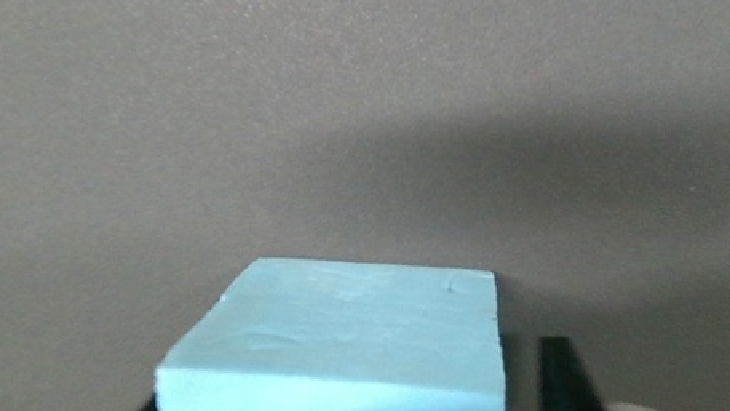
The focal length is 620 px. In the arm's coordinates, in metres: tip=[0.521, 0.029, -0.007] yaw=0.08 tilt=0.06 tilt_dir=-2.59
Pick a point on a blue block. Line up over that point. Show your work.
Blue block: pixel (333, 403)
Spot straight below the gripper: (386, 386)
Gap right in the image ≈ -0.001 m
Gap up in the image ≈ 0.028 m, after correcting for the viewing angle (in raw pixels, the point is below the landing spot)
Image right, in the arm's axes = (cos(yaw), sin(yaw)) = (cos(0.08), sin(0.08)) = (0.997, 0.080)
Image up, in the arm's axes = (-sin(yaw), cos(yaw)) = (-0.080, 0.997)
Move = gap right × image right + gap up × image up = -0.001 × (0.997, 0.080) + 0.028 × (-0.080, 0.997) = (-0.003, 0.028) m
Goal = tip + move = (0.521, 0.029) + (-0.003, 0.028) = (0.518, 0.057) m
Length of the move = √((-0.003)² + 0.028²) = 0.028 m
Lined up before moving (within 0.02 m)? 0.028 ≥ 0.02, so no
